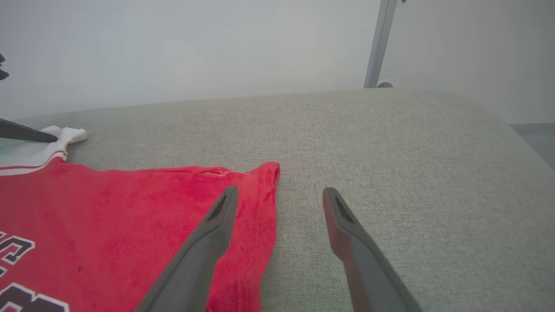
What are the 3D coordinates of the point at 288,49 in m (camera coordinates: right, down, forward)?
(0.026, -0.233, 0.466)

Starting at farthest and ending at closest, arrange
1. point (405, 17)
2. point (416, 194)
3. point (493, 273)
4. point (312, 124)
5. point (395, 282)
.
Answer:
point (405, 17) > point (312, 124) > point (416, 194) > point (493, 273) > point (395, 282)

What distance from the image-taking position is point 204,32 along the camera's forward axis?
43.7 cm

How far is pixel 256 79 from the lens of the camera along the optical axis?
50.9 cm

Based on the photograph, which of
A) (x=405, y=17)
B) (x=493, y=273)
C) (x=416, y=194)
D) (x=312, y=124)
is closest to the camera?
(x=493, y=273)

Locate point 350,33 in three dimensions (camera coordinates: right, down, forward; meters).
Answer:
(0.159, -0.260, 0.447)

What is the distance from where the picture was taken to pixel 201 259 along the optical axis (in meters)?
0.07

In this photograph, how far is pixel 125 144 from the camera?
0.28 meters

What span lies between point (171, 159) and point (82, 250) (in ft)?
0.38

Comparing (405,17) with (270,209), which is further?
(405,17)

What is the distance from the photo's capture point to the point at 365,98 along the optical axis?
0.33 m

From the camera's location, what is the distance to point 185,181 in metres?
0.22

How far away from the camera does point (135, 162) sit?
251 millimetres

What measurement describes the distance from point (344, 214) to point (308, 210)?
0.11 metres

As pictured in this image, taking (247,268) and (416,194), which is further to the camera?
(416,194)

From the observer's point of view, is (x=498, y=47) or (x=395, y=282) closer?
(x=395, y=282)

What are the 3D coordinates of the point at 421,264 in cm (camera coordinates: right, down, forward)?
(11.0, 8.3, 15.8)

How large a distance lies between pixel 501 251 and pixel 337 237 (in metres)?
0.18

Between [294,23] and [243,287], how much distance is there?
465mm

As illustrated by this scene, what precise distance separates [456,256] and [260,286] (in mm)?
153

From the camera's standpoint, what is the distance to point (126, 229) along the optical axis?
0.619 feet

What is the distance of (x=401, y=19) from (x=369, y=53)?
0.13 m

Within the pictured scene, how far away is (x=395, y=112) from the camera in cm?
29.5
